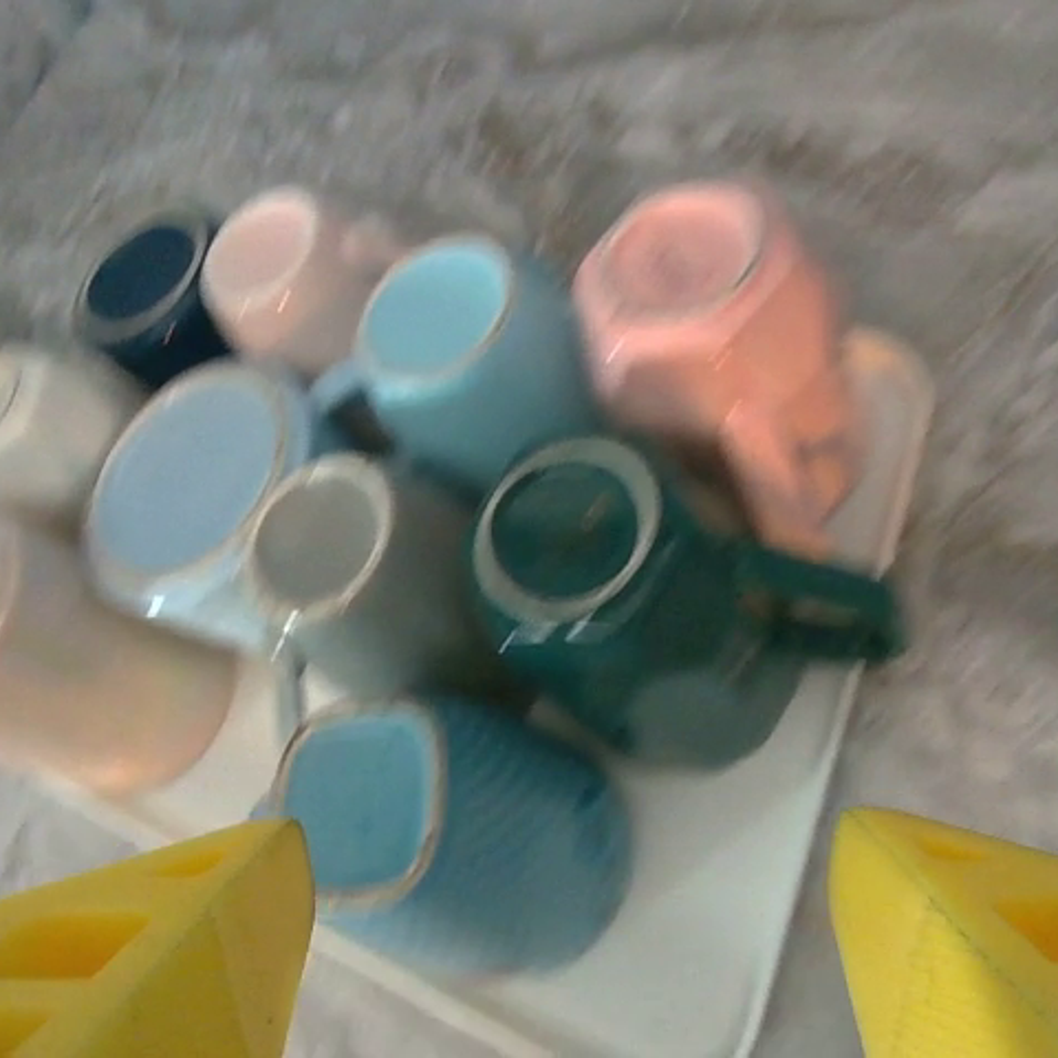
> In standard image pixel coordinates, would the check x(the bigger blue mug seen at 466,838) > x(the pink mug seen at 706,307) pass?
no
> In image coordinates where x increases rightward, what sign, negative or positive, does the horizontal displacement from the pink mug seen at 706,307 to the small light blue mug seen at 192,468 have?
negative
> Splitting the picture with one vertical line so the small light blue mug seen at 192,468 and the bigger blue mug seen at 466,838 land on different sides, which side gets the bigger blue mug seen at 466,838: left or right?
right
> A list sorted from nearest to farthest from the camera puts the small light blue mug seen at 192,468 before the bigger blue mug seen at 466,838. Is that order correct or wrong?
wrong
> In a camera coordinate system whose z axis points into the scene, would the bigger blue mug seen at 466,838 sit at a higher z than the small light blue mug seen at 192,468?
no
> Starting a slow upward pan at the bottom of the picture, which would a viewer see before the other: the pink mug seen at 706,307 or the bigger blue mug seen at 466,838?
the bigger blue mug
